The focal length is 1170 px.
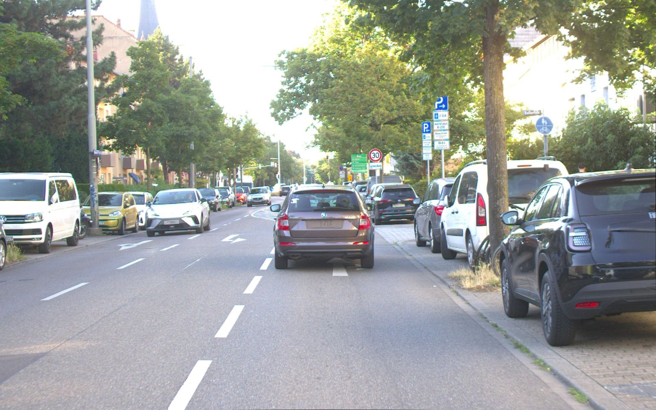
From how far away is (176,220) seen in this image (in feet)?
123

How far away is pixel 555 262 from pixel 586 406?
2.38 m

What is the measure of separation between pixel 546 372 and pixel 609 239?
53.0 inches

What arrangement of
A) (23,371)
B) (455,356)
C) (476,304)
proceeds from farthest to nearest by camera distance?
(476,304) > (455,356) > (23,371)

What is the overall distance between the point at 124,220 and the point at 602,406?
3273 centimetres

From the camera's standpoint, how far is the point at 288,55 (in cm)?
6250

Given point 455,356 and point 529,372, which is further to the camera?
point 455,356

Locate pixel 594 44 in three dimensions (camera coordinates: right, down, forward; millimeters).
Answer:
(4194, -2419, 18279)

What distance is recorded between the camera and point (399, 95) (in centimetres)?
5379

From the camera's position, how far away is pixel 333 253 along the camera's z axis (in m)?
19.1

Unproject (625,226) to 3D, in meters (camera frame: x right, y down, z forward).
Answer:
(2.52, 0.21, 9.84)

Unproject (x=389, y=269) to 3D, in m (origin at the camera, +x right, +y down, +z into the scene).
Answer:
(1.11, 1.18, 20.35)

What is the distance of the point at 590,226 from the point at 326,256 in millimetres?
9458

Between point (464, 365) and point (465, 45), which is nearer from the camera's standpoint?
point (464, 365)

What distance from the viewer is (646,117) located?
43.0m

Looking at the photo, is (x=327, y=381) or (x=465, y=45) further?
(x=465, y=45)

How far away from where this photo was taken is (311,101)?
204 ft

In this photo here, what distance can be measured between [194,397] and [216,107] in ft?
175

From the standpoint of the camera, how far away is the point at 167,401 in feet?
26.9

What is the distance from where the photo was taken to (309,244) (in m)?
19.0

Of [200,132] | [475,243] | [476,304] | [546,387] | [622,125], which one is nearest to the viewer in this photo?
[546,387]

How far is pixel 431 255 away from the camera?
23.7 metres

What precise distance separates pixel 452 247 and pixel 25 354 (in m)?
12.6
